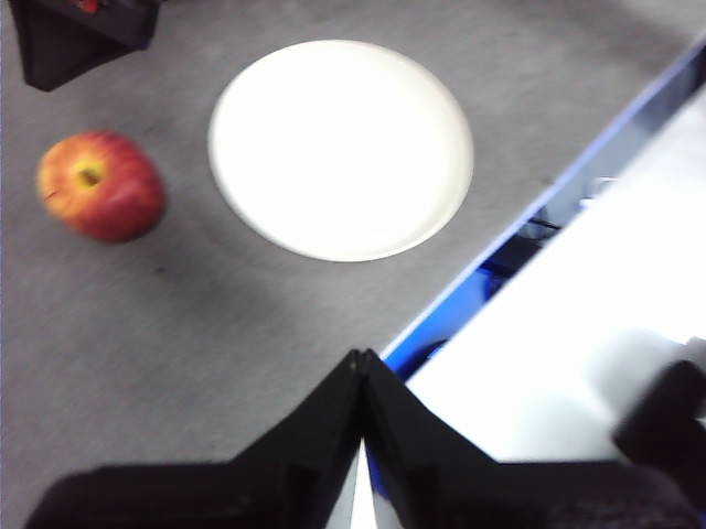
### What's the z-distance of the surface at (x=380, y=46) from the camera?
46.0 centimeters

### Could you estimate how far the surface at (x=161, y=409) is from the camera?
33.1 centimeters

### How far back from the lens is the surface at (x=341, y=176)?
40.1 centimeters

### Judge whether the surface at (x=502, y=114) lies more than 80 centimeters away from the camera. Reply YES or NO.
NO

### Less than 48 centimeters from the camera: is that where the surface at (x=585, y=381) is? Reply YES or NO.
YES

